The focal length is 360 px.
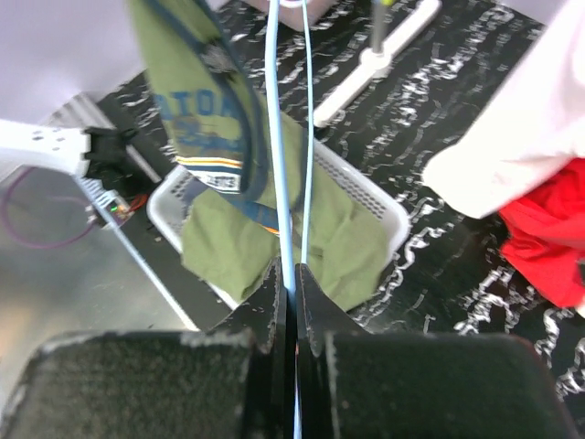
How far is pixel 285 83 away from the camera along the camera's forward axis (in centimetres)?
73.8

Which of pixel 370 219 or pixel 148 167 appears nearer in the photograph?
pixel 370 219

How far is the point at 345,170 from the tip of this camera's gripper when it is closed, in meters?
0.41

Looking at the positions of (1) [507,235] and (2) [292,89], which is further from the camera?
(2) [292,89]

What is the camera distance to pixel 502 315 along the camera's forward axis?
53.2 centimetres

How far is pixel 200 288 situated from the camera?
2.018 ft

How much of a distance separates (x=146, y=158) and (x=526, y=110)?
0.68 meters

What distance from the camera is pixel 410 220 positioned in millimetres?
602

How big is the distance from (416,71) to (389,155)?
0.19 metres

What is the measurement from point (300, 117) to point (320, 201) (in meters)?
0.31

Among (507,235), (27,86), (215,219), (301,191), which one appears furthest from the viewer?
(27,86)

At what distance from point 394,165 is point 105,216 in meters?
0.56

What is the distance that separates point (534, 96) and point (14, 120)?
1000 millimetres

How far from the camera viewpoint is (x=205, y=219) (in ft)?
1.64

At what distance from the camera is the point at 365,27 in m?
0.76

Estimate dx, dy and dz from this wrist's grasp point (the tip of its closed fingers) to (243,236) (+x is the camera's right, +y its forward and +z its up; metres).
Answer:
(-0.068, 0.328, 0.002)

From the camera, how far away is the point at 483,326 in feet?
1.74

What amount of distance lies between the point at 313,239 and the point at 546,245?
33.5 centimetres

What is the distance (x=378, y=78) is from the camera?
70.6 cm

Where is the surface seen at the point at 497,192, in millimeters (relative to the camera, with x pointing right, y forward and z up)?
(291, 513, 45)

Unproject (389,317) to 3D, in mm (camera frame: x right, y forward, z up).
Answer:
(146, 557, -147)

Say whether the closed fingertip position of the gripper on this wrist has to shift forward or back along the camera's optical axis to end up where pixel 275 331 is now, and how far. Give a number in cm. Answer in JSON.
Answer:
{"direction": "back", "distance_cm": 7.1}

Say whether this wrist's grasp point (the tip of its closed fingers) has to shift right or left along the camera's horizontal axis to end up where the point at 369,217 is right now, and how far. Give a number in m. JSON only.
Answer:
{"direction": "right", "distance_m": 0.100}

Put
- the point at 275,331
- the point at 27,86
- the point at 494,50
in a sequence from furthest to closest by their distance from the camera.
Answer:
the point at 27,86 → the point at 494,50 → the point at 275,331

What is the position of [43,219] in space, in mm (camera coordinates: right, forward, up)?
(-515, 722, 9)

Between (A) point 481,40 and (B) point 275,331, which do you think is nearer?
(B) point 275,331

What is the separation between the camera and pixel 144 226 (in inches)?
26.51
